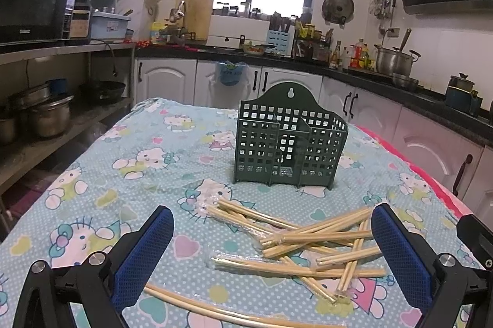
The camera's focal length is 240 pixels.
Prompt: To slide the patterned cloth @ (x=170, y=153) to the horizontal centre of the photo, which way should it move, right or left?
Response: right

Prompt: Would the NumPy slice img[:, img.shape[1] // 2:] include the part of the patterned cloth @ (x=170, y=153)?
Response: no

